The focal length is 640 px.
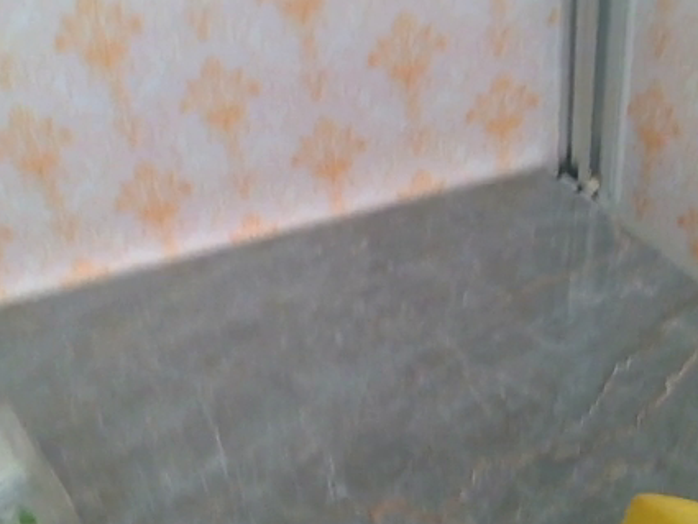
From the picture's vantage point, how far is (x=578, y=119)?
1.707ft

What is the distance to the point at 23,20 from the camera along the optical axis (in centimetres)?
41.3

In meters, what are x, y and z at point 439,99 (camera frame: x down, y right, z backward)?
(-0.126, 0.069, -0.508)

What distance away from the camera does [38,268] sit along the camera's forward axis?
19.39 inches

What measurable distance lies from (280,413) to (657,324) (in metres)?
0.20

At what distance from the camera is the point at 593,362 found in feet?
1.05

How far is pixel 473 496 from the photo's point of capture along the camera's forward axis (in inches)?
10.39

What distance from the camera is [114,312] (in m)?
0.42

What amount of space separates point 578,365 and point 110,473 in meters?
0.23

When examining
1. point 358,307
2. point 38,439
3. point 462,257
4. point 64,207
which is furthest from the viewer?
point 64,207

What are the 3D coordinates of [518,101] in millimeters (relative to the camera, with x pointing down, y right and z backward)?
(-127, 133, -524)

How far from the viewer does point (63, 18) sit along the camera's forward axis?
41.9 centimetres

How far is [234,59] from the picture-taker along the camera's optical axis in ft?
1.50

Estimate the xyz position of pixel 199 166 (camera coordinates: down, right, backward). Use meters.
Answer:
(-0.073, -0.115, -0.488)

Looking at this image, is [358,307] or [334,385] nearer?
[334,385]

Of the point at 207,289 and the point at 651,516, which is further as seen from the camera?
the point at 207,289

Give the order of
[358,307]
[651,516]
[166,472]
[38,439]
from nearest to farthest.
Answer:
[651,516], [166,472], [38,439], [358,307]

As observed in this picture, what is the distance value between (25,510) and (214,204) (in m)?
0.30

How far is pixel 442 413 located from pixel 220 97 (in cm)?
28.6

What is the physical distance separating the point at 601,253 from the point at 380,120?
0.20m

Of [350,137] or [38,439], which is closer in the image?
[38,439]

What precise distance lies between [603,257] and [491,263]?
64 millimetres

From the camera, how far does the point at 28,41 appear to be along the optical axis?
42.0cm
